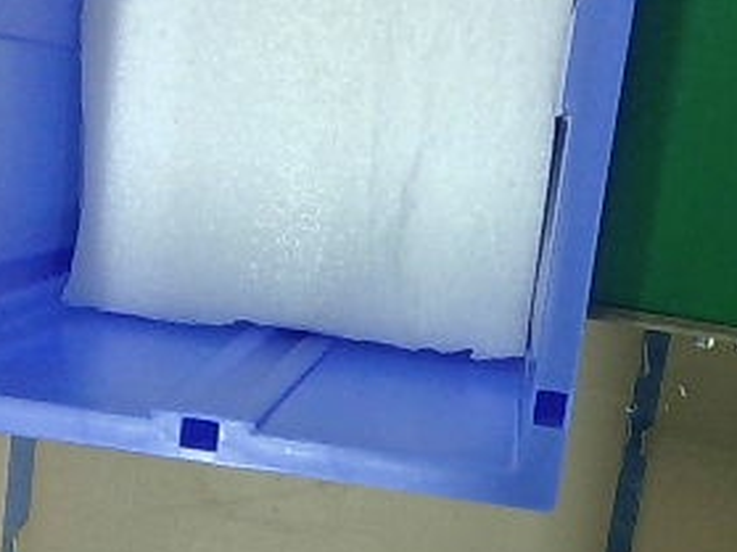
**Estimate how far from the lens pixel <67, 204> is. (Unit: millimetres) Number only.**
451

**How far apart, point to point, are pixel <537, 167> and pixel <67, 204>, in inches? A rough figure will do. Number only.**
7

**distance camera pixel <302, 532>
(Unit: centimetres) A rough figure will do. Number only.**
49

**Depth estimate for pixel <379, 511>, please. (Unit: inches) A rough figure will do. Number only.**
19

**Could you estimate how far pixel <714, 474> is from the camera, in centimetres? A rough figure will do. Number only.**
46

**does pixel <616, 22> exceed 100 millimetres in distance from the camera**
Yep

